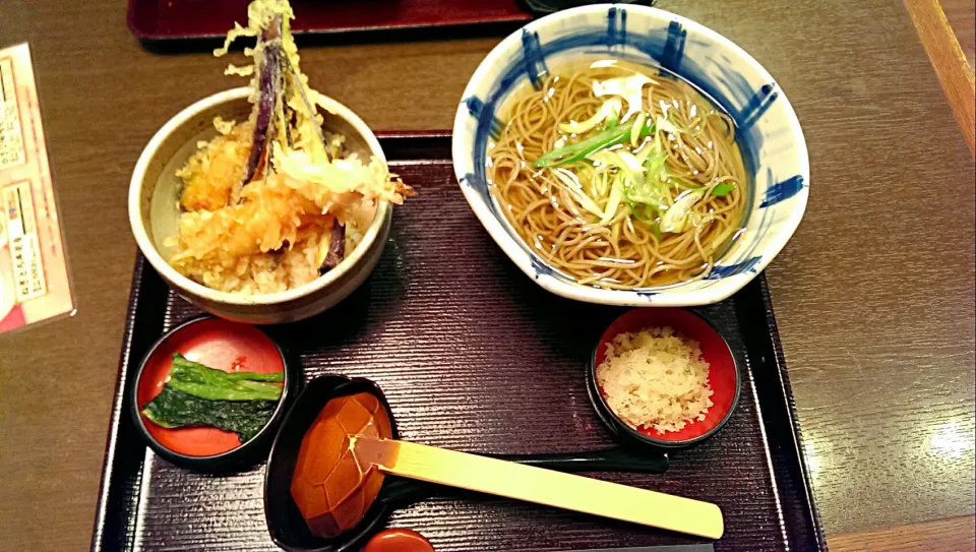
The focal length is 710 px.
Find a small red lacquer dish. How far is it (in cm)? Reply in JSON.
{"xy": [217, 356], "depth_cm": 42.1}
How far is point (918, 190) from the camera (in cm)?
49.6
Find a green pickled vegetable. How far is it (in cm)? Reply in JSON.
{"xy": [208, 413], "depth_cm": 39.6}
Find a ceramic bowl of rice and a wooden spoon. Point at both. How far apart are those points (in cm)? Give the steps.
Ceramic bowl of rice: pixel (259, 270), depth ≈ 40.8 cm
Wooden spoon: pixel (539, 487), depth ≈ 38.0 cm
Offset in the image plane ≈ 19.6 cm
Depth offset = 40.8 - 38.0 = 2.8 cm
Total distance = √(offset in the image plane² + depth offset²) = √(19.6² + 2.8²) = 19.8 cm
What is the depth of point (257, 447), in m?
0.386
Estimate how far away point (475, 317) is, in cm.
44.9
